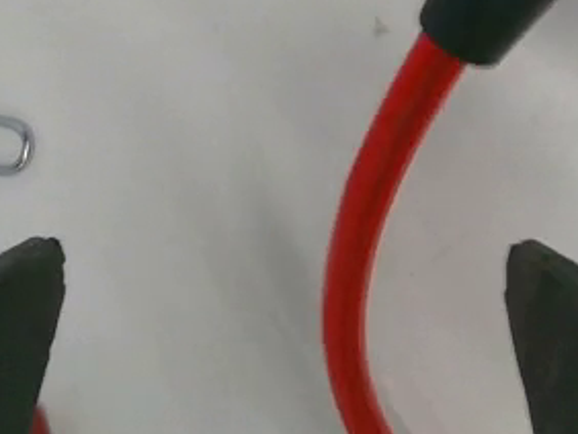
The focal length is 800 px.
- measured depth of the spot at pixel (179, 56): 12.0 in
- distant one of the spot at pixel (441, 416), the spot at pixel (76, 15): the spot at pixel (76, 15)
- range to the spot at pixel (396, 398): 11.0 in
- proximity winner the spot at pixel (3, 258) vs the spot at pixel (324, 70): the spot at pixel (3, 258)
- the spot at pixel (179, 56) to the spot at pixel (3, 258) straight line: 7.3 in
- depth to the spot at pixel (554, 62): 10.1 in
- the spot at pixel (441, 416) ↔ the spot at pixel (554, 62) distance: 4.9 in
